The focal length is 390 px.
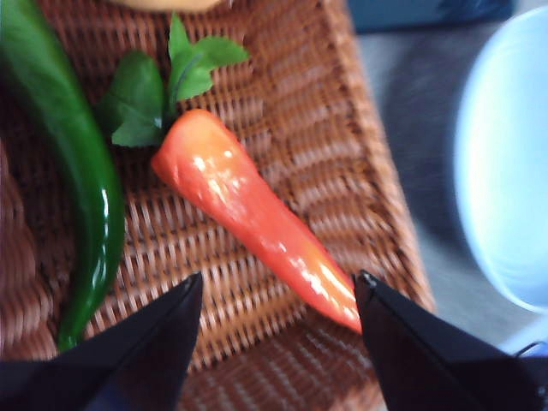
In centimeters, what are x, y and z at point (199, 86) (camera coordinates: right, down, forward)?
(-4.0, -5.9, 19.2)

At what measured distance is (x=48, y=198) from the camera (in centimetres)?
18.1

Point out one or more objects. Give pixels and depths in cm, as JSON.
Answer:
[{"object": "long green pepper", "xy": [73, 180], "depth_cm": 16.3}]

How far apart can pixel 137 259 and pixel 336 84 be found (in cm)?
13.5

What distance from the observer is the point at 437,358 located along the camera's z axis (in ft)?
0.21

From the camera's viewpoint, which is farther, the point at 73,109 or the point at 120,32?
the point at 120,32

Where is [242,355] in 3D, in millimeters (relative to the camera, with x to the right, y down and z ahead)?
(-8, 31, 80)

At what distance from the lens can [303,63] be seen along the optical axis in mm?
212

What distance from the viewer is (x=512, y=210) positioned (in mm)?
321

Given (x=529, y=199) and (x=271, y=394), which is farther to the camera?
(x=529, y=199)

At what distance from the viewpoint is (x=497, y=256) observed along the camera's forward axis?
12.20 inches

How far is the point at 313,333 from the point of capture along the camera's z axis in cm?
8.9

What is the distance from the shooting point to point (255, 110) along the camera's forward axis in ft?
0.76

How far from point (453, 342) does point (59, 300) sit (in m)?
0.17

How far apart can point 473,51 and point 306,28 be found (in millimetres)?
191

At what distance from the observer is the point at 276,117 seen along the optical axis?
228 mm

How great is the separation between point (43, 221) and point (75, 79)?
0.216 feet

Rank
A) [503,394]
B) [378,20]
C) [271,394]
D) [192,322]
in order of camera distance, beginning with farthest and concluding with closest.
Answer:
[378,20], [271,394], [192,322], [503,394]
